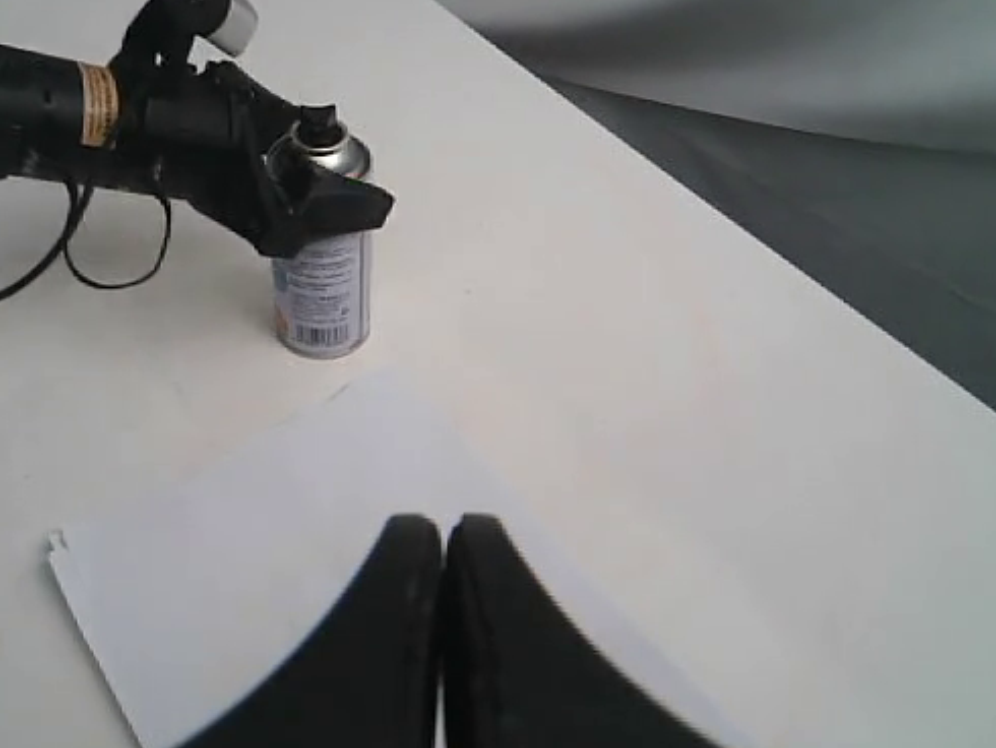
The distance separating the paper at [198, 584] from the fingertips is 0.41 metres.
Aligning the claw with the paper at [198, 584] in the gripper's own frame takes 0.11 metres to the left and 0.21 metres down.
